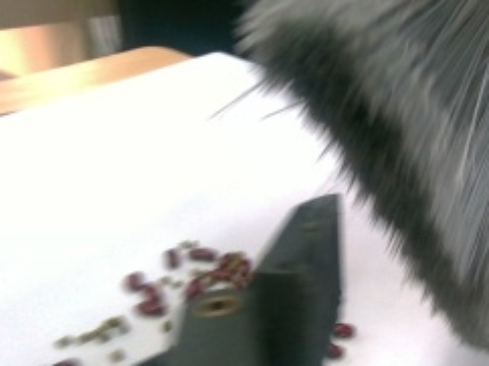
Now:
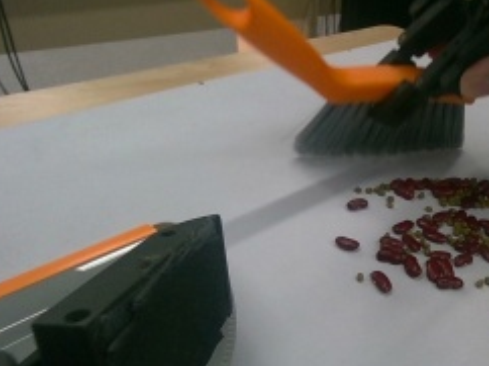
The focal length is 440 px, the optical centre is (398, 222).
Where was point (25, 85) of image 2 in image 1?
out of view
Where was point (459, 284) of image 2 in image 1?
out of view
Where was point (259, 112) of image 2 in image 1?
out of view
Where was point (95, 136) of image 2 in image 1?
out of view
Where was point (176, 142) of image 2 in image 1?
out of view
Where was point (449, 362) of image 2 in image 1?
out of view
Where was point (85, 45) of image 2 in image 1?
out of view
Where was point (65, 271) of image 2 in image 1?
out of view
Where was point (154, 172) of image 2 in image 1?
out of view
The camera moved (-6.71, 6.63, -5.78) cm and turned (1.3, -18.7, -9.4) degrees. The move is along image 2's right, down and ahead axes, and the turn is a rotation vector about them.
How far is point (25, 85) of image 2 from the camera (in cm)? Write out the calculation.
In image 1: out of view, so can't triangulate
Estimated depth ~ 122.8 cm
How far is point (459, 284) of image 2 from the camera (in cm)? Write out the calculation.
In image 1: out of view, so can't triangulate
Estimated depth ~ 25.5 cm
